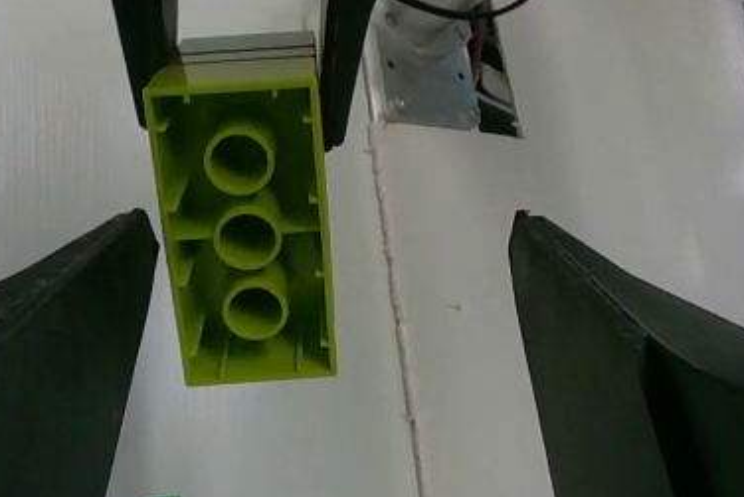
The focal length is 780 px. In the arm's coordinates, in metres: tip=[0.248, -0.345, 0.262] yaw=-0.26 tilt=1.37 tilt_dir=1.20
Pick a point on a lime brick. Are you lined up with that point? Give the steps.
Lime brick: at (242, 236)
Where the gripper would land if lowered vertically: (315, 243)
Offset right in the image ~ -0.012 m
Offset up in the image ~ 0.002 m
Image right, in the arm's axes = (cos(yaw), sin(yaw)) = (cos(-0.26), sin(-0.26)) = (0.966, -0.257)
Image up, in the arm's axes = (-sin(yaw), cos(yaw)) = (0.257, 0.966)
Move = offset right * image right + offset up * image up = -0.012 * (0.966, -0.257) + 0.002 * (0.257, 0.966) = (-0.011, 0.005) m
Goal = tip + move = (0.248, -0.345) + (-0.011, 0.005) = (0.237, -0.340) m
Length of the move = sqrt((-0.011)**2 + 0.005**2) = 0.012 m
Lined up (within 0.02 m)? 0.012 < 0.02, so yes
